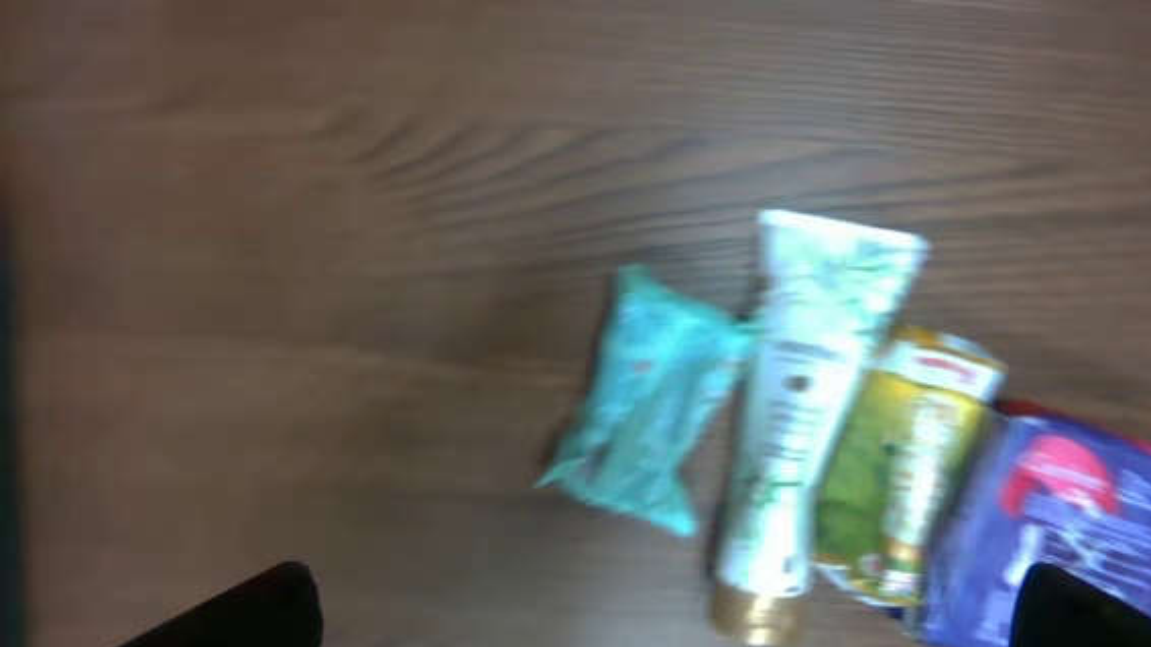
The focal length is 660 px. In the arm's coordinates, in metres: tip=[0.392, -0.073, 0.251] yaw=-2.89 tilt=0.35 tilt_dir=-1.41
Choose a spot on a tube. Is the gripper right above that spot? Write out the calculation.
Tube: pixel (842, 265)
Going straight down, the gripper lands at: (634, 389)
Offset right in the picture ≈ 0.102 m
Offset up in the picture ≈ 0.062 m
Picture right, in the arm's axes = (cos(yaw), sin(yaw)) = (cos(-2.89), sin(-2.89)) = (-0.969, -0.249)
Picture up, in the arm's axes = (-sin(yaw), cos(yaw)) = (0.249, -0.969)
Move = offset right × picture right + offset up × picture up = 0.102 × (-0.969, -0.249) + 0.062 × (0.249, -0.969) = (-0.083, -0.085) m
Goal = tip + move = (0.392, -0.073) + (-0.083, -0.085) = (0.309, -0.158) m
Length of the move = √((-0.083)² + (-0.085)²) = 0.119 m
Lined up (within 0.02 m)? 0.119 ≥ 0.02, so no
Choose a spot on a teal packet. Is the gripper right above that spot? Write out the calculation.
Teal packet: pixel (676, 344)
Going straight down, the gripper lands at: (634, 389)
Offset right in the picture ≈ 0.020 m
Offset up in the picture ≈ 0.022 m
Picture right, in the arm's axes = (cos(yaw), sin(yaw)) = (cos(-2.89), sin(-2.89)) = (-0.969, -0.249)
Picture up, in the arm's axes = (-sin(yaw), cos(yaw)) = (0.249, -0.969)
Move = offset right × picture right + offset up × picture up = 0.020 × (-0.969, -0.249) + 0.022 × (0.249, -0.969) = (-0.014, -0.026) m
Goal = tip + move = (0.392, -0.073) + (-0.014, -0.026) = (0.378, -0.099) m
Length of the move = √((-0.014)² + (-0.026)²) = 0.030 m
Lined up (within 0.02 m)? 0.030 ≥ 0.02, so no
